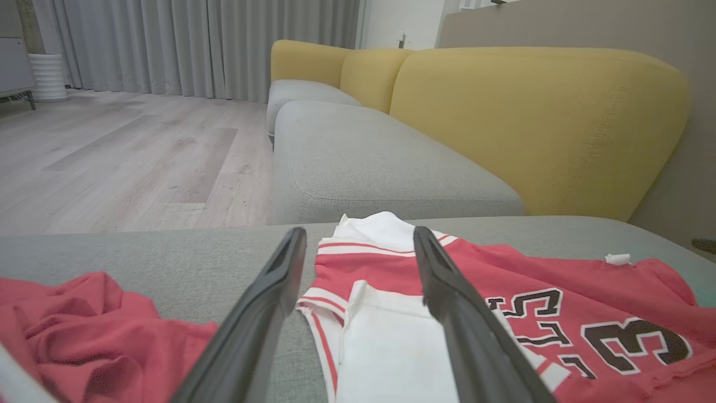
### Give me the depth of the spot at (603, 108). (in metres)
0.53m.

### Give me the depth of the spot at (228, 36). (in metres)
2.81m.

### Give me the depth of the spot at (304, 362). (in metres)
0.17m.

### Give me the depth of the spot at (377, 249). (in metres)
0.26m.

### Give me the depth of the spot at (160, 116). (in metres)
2.06m.

